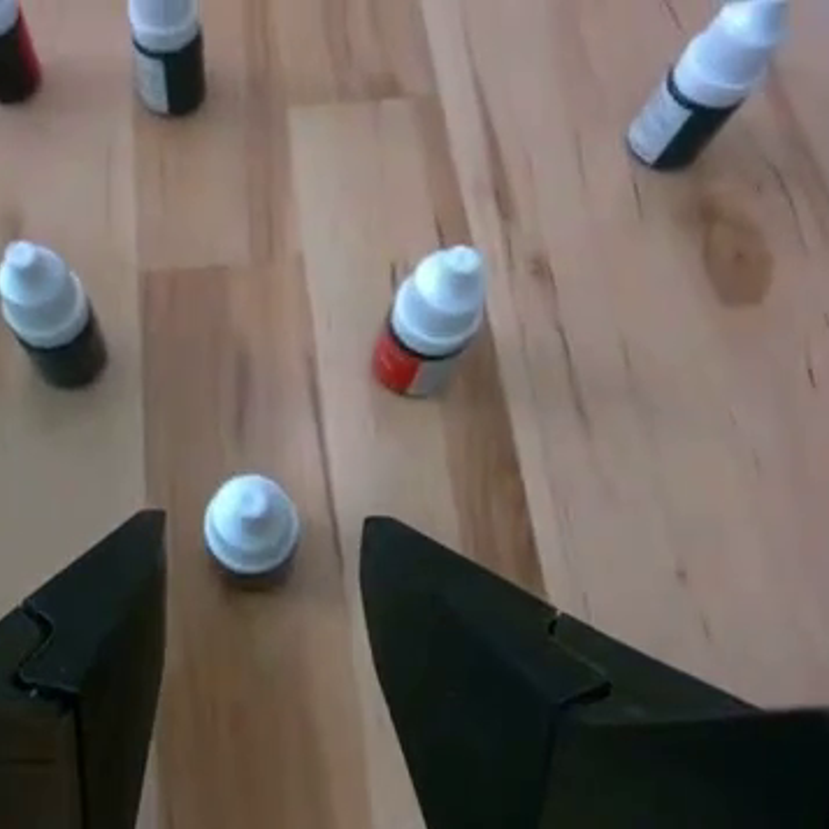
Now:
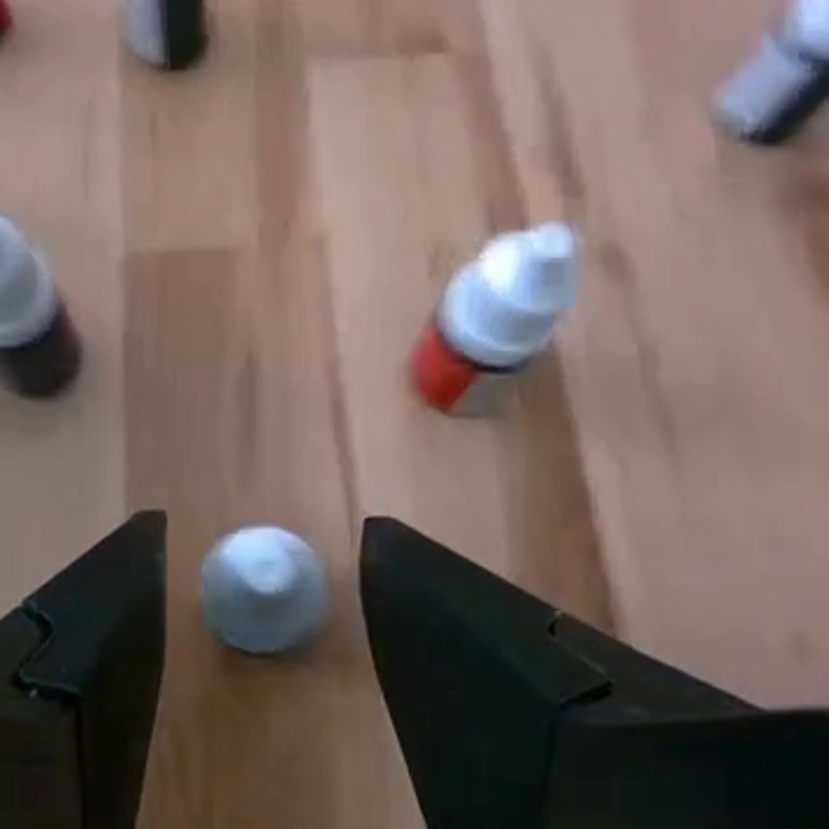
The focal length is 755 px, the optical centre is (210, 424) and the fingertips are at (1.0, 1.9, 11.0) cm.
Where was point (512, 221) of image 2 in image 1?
[457, 239]
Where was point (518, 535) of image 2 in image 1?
[460, 493]
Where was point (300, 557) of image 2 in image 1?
[279, 501]
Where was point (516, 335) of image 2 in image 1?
[444, 331]
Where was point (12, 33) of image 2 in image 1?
[42, 88]
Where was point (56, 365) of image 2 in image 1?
[87, 362]
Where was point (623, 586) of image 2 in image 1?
[545, 535]
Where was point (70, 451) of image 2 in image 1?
[100, 431]
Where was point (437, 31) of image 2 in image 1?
[396, 81]
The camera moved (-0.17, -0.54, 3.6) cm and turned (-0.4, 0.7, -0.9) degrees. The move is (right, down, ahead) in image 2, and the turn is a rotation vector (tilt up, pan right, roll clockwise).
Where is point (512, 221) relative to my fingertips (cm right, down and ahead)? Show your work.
Same point in image 1: (457, 239)
Lens distortion: small
Corrected for the turn = (457, 239) rotated by (0.4, -0.7, 0.9) degrees = (450, 238)
Disparity in x = 450 − 512 = -62 px
Pixels from centre = 450 − 210 = 240 px
Depth = (focal length × move right − pixels from centre × move ahead) ÷ disparity = (755 × (-0.17) − 240 × 3.6) ÷ (-62) = (-128.35 − 864) ÷ (-62) = -992.35 ÷ (-62) = 16.0 cm
Right of the camera = (x − centre x) × depth ÷ focal length = (512 − 210) × 16.0 ÷ 755 = 6.4 cm
Down from the camera = (y − centre y) × depth ÷ focal length = (221 − 424) × 16.0 ÷ 755 = -4.3 cm
From the fingertips = (right, down, depth) − fingertips = (6.4, -4.3, 16.0) − (1.0, 1.9, 11.0) = (5.4, -6.2, 5.0) cm
Is that point where the fingertips would close? no
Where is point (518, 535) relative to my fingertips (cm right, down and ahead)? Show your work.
Same point in image 1: (460, 493)
Lens distortion: small
Corrected for the turn = (460, 493) rotated by (0.4, -0.7, 0.9) degrees = (449, 491)
Disparity in x = 449 − 518 = -69 px
Pixels from centre = 449 − 210 = 239 px
Depth = (focal length × move right − pixels from centre × move ahead) ÷ disparity = (755 × (-0.17) − 239 × 3.6) ÷ (-69) = (-128.35 − 860.4) ÷ (-69) = -988.75 ÷ (-69) = 14.3 cm
Right of the camera = (x − centre x) × depth ÷ focal length = (518 − 210) × 14.3 ÷ 755 = 5.8 cm
Down from the camera = (y − centre y) × depth ÷ focal length = (535 − 424) × 14.3 ÷ 755 = 2.1 cm
From the fingertips = (right, down, depth) − fingertips = (5.8, 2.1, 14.3) − (1.0, 1.9, 11.0) = (4.8, 0.2, 3.3) cm
Is that point where the fingertips would close? no
